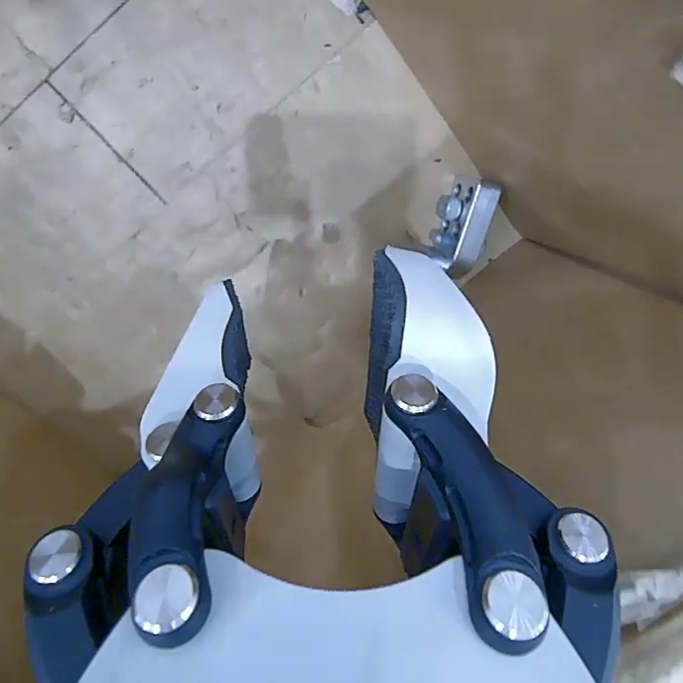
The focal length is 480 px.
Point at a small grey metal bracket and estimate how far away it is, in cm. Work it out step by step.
Position in the image: (464, 219)
Opposite edges: (438, 219), (486, 235)
Apparent span = √((486 - 438)² + (235 - 219)²) = 51 px
True span ≈ 2.3 cm
Distance = focal length × true span / apparent span = 480 × 2.3 / 51 = 21.6 cm
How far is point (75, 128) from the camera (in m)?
0.18
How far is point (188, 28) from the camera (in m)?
0.18
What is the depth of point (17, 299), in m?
0.19
